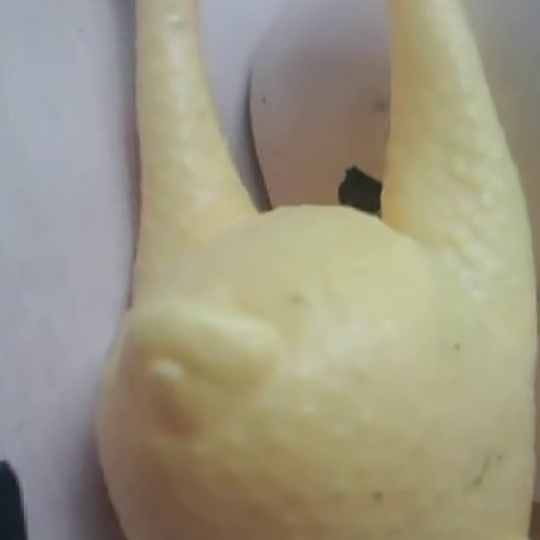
How much do the fingers need to go left or right to get in line with the rubber chicken at (316, 408)? In centimeters, please.
Answer: left by 0.3
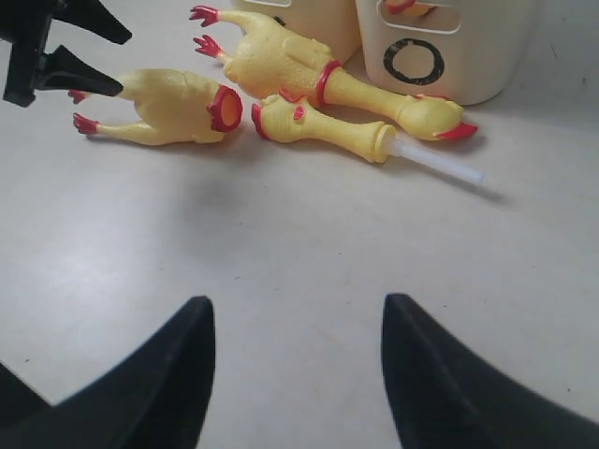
How much do the fingers need to go left or right to get in line with the rubber chicken at (273, 60)? In centimeters, please.
Answer: left by 2.1
